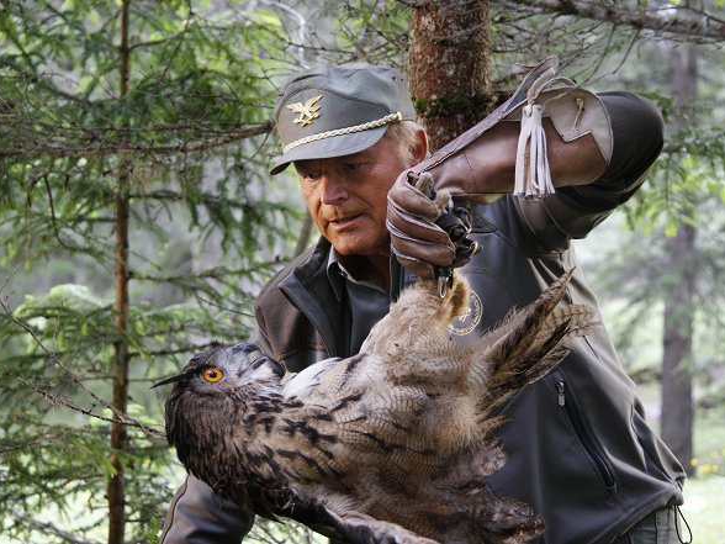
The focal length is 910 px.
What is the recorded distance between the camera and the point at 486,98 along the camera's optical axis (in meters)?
3.88

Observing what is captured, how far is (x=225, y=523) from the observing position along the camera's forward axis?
10.9 feet

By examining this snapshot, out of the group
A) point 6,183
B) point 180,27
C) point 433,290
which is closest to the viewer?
point 433,290

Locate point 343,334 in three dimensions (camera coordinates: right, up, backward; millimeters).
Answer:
(-72, -237, -3422)

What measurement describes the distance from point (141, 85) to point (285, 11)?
99cm

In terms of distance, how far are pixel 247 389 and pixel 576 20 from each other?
2.55 meters

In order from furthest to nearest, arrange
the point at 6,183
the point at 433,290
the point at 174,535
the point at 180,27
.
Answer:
the point at 180,27, the point at 6,183, the point at 174,535, the point at 433,290

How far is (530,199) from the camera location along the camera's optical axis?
94.7 inches

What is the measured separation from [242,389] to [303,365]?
0.90 m

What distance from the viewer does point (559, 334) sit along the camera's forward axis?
2.52 metres

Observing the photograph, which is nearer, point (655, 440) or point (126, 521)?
point (655, 440)

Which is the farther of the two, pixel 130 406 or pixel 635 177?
pixel 130 406

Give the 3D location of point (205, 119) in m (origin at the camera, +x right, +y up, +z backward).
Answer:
(-0.91, 0.89, -5.26)

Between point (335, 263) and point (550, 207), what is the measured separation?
0.87 metres

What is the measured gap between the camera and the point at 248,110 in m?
5.76

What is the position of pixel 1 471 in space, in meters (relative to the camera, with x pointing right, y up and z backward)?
(-1.98, -1.09, -4.97)

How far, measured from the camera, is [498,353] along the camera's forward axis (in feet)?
8.25

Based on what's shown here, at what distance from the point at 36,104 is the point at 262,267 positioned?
1.82 m

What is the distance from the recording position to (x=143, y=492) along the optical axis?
571cm

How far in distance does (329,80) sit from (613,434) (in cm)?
159

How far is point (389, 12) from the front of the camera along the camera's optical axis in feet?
14.0

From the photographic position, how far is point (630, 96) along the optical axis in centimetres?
248

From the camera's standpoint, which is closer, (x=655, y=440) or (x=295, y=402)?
(x=295, y=402)
